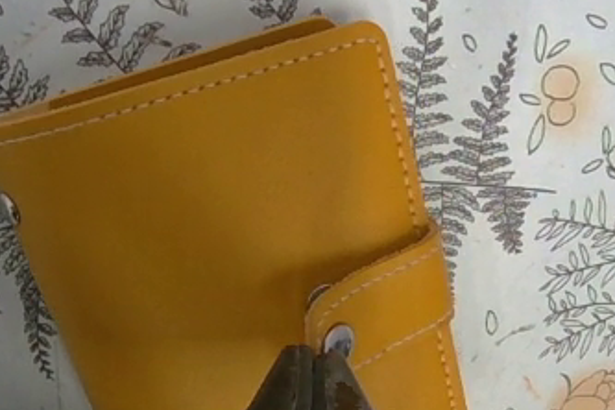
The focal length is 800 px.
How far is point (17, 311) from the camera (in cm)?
16.7
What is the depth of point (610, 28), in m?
0.17
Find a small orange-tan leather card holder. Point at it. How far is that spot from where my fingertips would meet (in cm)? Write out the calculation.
Where the fingertips would meet: pixel (313, 368), depth ≈ 14.9 cm
Small orange-tan leather card holder: pixel (209, 181), depth ≈ 14.7 cm
Ahead = object depth − fingertip depth = 14.7 − 14.9 = -0.2 cm
Right of the fingertips ≈ -1.9 cm
Down from the fingertips ≈ -3.4 cm
Distance = √(ahead² + right² + down²) = √((-0.2)² + (-1.9)² + (-3.4)²) = 3.9 cm
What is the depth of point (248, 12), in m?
0.16
